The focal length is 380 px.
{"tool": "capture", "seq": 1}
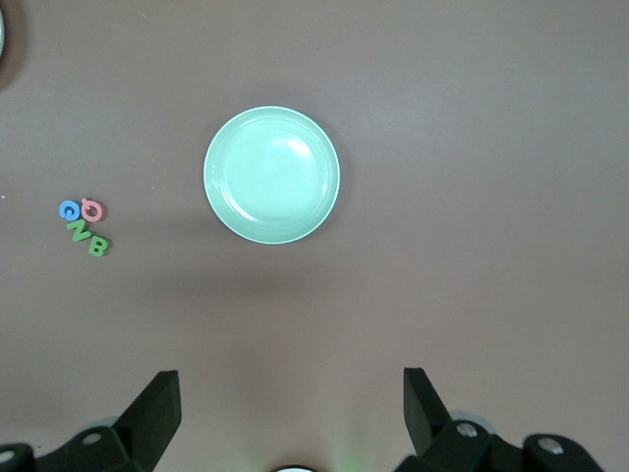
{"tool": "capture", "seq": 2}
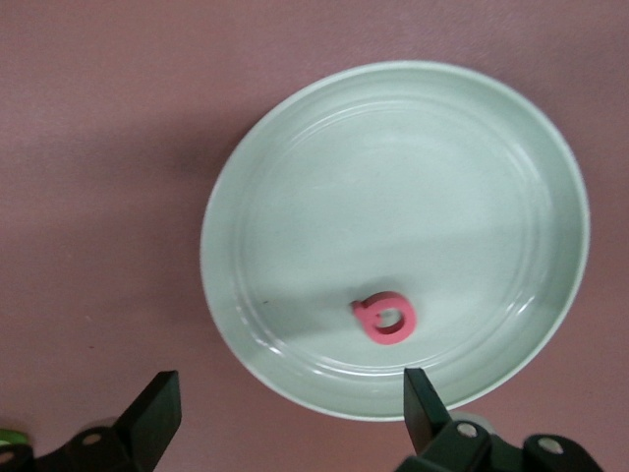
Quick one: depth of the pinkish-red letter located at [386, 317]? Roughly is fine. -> About 9 inches
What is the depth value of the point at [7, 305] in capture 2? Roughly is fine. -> About 9 inches
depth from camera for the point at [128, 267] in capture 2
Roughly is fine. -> About 9 inches
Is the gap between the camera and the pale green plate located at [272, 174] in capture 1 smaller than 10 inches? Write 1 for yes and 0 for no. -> 0
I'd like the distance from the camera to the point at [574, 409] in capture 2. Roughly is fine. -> About 10 inches
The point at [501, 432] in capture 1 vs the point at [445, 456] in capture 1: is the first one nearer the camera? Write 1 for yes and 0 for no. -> 0
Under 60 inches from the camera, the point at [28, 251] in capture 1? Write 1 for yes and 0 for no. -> 1
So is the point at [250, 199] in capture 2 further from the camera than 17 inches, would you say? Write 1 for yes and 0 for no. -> 0
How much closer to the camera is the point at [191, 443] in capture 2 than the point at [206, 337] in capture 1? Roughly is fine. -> 14 inches
